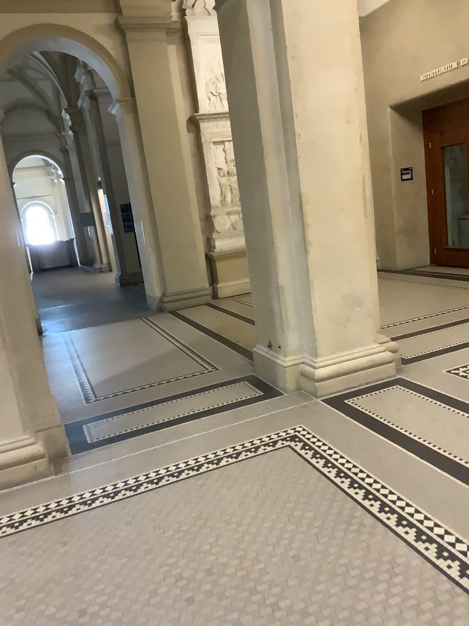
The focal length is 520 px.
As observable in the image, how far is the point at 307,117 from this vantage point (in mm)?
3615

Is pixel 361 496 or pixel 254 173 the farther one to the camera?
pixel 254 173

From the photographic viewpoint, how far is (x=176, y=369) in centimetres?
490

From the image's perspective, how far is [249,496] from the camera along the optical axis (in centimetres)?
268

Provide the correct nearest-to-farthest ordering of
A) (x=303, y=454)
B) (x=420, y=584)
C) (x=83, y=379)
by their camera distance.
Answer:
(x=420, y=584), (x=303, y=454), (x=83, y=379)

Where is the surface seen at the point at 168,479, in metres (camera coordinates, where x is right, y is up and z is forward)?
(-0.37, -0.98, 2.94)

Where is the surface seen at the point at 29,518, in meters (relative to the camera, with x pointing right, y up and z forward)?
(-1.07, -1.11, 2.72)

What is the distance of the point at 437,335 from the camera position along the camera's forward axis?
484cm

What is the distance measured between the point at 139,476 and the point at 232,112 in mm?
2676

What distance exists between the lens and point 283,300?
3.95 metres

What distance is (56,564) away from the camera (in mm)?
2344

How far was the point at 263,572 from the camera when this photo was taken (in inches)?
83.7

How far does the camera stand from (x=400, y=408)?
11.4 feet

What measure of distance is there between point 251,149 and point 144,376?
7.36ft

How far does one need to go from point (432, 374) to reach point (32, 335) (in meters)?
2.93

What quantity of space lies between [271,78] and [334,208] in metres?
1.01

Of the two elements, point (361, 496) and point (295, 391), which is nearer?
point (361, 496)

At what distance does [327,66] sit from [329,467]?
2.66m

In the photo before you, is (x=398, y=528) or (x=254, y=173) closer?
(x=398, y=528)

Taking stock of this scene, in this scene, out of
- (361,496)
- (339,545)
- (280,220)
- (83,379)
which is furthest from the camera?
(83,379)

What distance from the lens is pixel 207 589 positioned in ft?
6.80

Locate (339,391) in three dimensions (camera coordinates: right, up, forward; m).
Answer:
(0.79, -0.63, 3.87)

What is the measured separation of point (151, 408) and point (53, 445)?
2.91 ft
